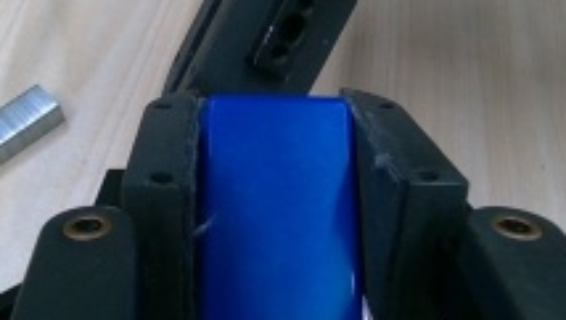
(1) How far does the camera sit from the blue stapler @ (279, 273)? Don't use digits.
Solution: Seven centimetres.
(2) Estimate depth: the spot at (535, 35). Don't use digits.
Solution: Twenty-one centimetres.
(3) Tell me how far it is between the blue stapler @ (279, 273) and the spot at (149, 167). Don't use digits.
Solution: Two centimetres.
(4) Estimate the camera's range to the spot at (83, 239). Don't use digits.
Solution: Six centimetres.
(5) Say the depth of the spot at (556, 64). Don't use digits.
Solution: Twenty-one centimetres.
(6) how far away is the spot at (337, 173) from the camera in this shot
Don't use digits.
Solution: Eight centimetres.
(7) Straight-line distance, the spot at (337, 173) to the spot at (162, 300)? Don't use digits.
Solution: Three centimetres.
